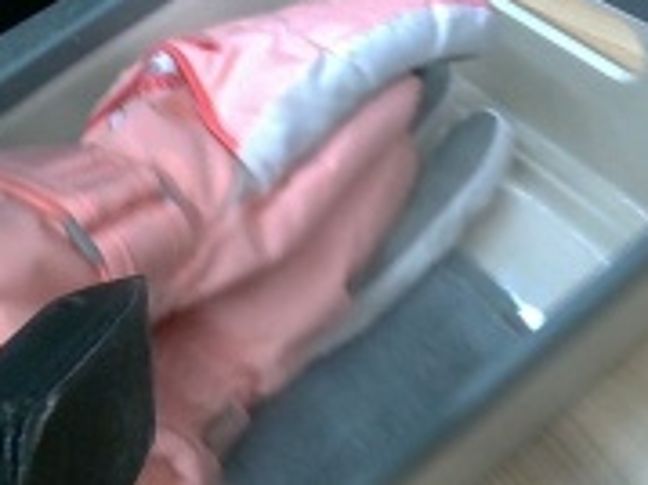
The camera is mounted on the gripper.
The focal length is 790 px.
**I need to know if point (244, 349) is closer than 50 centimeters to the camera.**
Yes

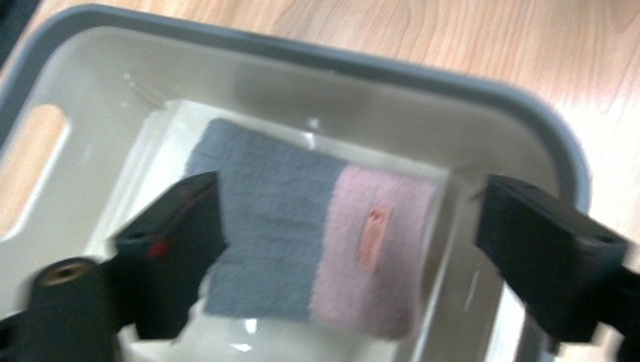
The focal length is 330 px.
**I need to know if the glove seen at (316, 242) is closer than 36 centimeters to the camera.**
Yes

